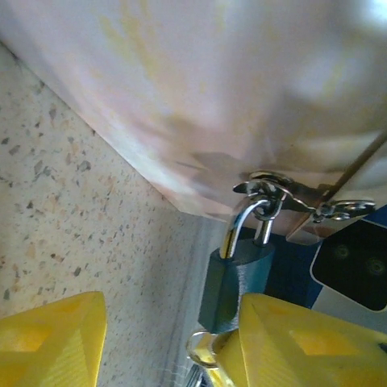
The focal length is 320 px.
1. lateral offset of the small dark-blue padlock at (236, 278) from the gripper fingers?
Right by 1.9cm
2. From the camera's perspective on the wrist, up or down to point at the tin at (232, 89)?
Up
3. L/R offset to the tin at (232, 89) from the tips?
Right by 1.1cm
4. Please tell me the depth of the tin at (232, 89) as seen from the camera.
5.6cm
